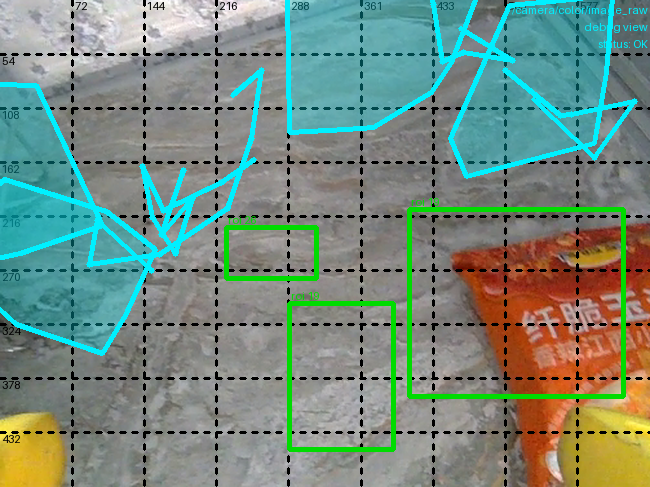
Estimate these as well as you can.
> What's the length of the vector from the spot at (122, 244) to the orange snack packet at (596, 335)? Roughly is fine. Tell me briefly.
Straight line: 298mm.
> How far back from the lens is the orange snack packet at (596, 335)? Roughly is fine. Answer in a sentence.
The depth is 230mm.
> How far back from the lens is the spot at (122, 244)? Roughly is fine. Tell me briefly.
Approximately 356mm.
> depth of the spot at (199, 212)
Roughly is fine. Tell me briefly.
360mm.
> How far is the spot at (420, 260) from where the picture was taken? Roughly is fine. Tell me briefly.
About 312mm.
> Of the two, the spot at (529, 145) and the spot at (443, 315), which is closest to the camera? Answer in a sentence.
The nearer one is the spot at (443, 315).
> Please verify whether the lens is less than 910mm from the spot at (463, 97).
yes
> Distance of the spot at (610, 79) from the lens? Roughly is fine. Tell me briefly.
370mm, roughly.
